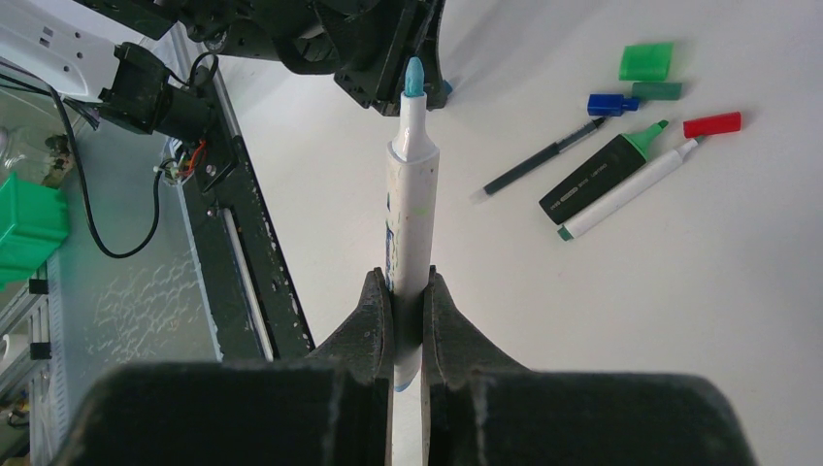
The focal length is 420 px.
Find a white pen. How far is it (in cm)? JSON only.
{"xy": [667, 162], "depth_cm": 27.5}
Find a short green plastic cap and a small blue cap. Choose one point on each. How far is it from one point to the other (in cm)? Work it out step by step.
Short green plastic cap: pixel (646, 57), depth ≈ 29.3 cm
Small blue cap: pixel (607, 104), depth ≈ 30.1 cm
Offset across the image ≈ 3.9 cm
Depth offset = 30.1 − 29.3 = 0.8 cm
Distance = √(offset across the image² + depth offset²) = √(3.9² + 0.8²) = 4.0 cm
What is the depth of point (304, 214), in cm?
45.0
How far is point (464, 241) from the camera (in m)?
0.348
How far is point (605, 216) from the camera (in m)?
0.293
